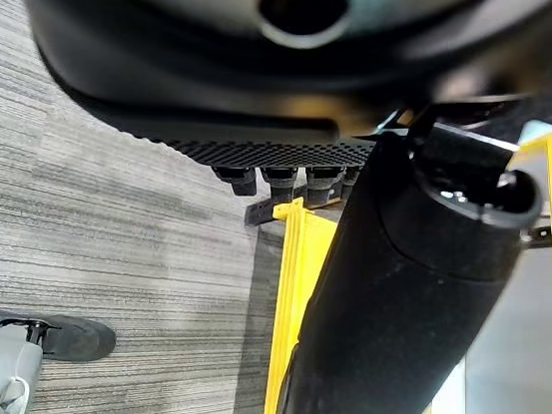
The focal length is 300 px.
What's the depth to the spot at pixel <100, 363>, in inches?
20 in
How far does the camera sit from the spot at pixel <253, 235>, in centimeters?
68 cm
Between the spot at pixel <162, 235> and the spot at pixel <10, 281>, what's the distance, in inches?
9 in
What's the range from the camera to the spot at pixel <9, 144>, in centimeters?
51 cm
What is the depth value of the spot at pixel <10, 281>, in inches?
19 in
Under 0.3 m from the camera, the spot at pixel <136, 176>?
no
